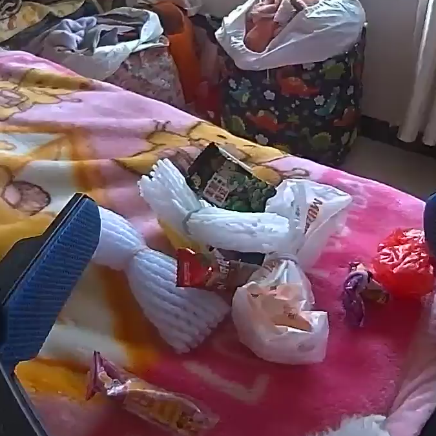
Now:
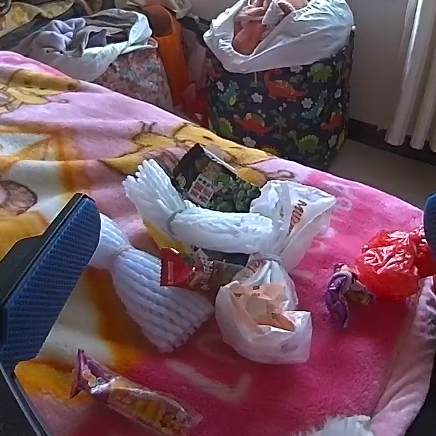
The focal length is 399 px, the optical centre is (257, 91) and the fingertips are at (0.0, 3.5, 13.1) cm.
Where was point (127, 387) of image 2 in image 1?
[143, 388]
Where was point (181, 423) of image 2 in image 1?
[198, 424]
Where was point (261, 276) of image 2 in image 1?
[278, 275]
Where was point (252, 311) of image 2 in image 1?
[269, 311]
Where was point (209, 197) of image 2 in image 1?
[225, 197]
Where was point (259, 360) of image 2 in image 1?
[276, 360]
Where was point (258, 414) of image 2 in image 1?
[275, 414]
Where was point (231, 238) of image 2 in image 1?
[248, 238]
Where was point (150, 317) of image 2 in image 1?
[167, 318]
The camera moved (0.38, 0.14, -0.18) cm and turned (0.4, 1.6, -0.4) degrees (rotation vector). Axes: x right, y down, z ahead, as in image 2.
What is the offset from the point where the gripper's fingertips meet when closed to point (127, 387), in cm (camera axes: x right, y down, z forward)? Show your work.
In image 1: (143, 388)
Lens distortion: too large to triangulate
Depth ≈ 17.6 cm
Right of the camera ≈ -7.6 cm
Down from the camera ≈ 17.3 cm
From the fingertips = (right, down, depth) − fingertips = (-7.6, 17.3, 17.6) − (0.0, 3.5, 13.1) = (-7.6, 13.8, 4.5) cm
Between the fingers? no
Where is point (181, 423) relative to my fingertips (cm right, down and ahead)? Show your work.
In image 1: (198, 424)
Lens distortion: too large to triangulate
Depth ≈ 16.4 cm
Right of the camera ≈ -4.3 cm
Down from the camera ≈ 18.9 cm
From the fingertips = (right, down, depth) − fingertips = (-4.3, 18.9, 16.4) − (0.0, 3.5, 13.1) = (-4.3, 15.4, 3.3) cm
Between the fingers? no
